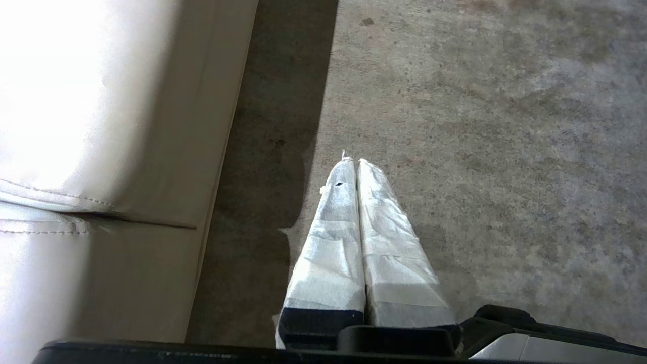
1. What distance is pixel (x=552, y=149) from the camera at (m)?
around 0.679 m
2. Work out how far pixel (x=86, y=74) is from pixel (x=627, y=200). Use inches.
around 35.8 in
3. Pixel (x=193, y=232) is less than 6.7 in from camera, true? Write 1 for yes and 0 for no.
0
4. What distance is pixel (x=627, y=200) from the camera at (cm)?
around 66.8 cm
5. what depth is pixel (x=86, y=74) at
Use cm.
around 22.2 cm
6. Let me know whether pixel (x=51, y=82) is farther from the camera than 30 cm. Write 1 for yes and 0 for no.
0
